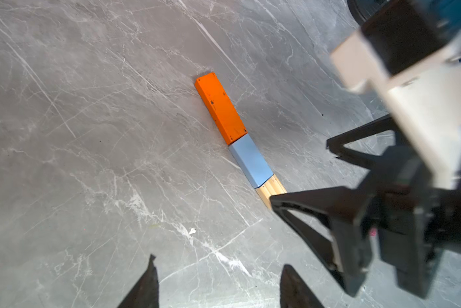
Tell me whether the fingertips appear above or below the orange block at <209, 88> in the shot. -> below
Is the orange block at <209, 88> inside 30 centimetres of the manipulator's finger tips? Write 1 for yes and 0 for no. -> 1
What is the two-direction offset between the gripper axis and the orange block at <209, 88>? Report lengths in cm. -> 1.6 left / 2.7 up
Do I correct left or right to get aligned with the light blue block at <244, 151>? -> right
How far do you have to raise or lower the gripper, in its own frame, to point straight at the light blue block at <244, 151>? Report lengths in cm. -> 3.9 down
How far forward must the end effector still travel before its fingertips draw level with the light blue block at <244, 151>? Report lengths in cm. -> 19.0
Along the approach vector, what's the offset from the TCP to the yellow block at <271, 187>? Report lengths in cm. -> 17.0
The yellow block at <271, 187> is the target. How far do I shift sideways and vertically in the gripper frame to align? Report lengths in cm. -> 6.3 right / 7.7 down
